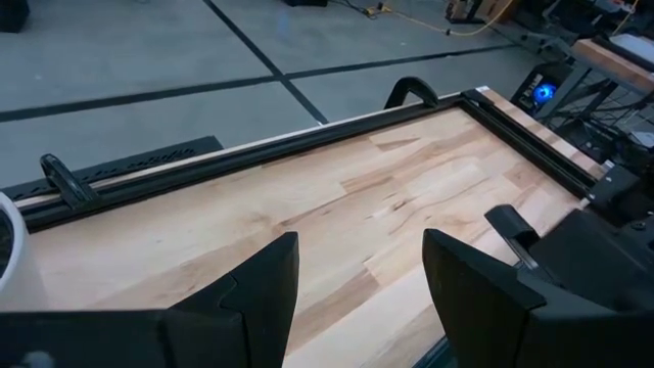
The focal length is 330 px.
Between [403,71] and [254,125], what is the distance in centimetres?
168.7

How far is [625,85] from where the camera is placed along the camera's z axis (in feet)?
5.016

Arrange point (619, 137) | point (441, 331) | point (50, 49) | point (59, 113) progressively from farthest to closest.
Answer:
point (619, 137), point (50, 49), point (59, 113), point (441, 331)

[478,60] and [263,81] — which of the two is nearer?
[263,81]

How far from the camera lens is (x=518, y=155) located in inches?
26.25

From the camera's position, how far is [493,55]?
12.971 ft

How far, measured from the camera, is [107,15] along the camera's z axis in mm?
2290

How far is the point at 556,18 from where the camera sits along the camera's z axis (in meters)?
3.854

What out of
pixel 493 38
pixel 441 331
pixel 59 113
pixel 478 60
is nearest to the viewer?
pixel 441 331

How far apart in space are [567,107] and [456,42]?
1.817 meters

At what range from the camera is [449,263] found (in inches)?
3.38

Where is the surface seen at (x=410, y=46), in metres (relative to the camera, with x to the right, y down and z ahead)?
(0.838, -1.480, 3.455)

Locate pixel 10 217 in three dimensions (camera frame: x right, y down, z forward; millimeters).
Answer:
(-196, 18, 201)

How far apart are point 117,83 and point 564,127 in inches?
119.17

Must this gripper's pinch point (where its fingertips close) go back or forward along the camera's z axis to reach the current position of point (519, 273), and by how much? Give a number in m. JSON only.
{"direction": "back", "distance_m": 0.036}

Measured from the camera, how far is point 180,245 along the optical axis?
350 mm

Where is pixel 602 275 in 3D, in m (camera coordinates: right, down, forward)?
(0.136, 0.044, 0.164)

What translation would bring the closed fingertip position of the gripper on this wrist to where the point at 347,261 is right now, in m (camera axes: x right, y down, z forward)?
(0.011, 0.068, 0.282)

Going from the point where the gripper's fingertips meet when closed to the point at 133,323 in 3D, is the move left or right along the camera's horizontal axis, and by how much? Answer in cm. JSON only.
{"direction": "left", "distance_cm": 3.1}

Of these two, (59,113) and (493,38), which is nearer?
(59,113)

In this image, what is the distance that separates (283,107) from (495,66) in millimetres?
2820

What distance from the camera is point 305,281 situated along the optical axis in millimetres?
360

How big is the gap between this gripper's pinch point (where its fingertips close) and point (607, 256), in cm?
14.0

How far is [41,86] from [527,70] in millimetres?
4536

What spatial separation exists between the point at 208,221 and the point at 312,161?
0.179m

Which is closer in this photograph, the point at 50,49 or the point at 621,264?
the point at 621,264

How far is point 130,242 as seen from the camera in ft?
1.113
